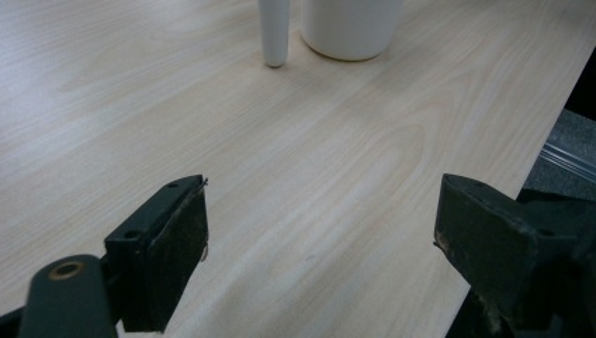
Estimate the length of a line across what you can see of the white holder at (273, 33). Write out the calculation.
Real span ≈ 1.6 cm
Edge pixels: (262, 33), (287, 33)
Span in pixels = 287 − 262 = 25 px
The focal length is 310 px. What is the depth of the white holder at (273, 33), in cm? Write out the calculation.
Depth = focal length × real span ÷ span in pixels = 310 × 1.6 ÷ 25 = 19.8 cm
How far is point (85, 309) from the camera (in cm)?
5.2
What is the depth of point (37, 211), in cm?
14.0
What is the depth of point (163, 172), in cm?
15.7
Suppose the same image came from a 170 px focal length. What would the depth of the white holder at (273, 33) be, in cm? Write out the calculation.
Depth = focal length × real span ÷ span in pixels = 170 × 1.6 ÷ 25 = 10.9 cm
